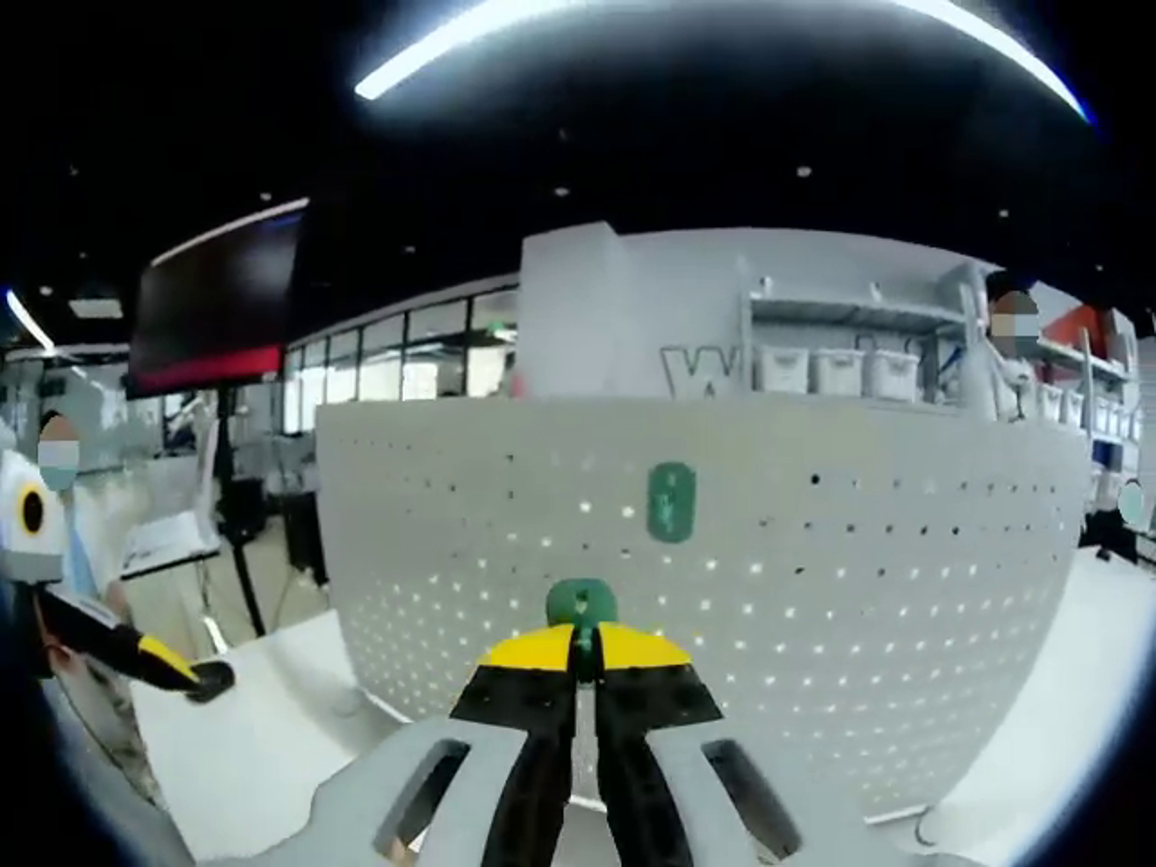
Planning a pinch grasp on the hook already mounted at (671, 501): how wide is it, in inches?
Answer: It measures about 1.0 in.
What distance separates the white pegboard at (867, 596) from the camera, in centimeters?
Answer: The camera is 16.3 cm from the white pegboard at (867, 596).
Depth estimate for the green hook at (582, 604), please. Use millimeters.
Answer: That's 122 mm.
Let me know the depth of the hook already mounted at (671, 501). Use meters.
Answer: About 0.205 m from the camera.
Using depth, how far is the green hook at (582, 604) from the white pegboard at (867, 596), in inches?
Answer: I'd say 6.8 in.
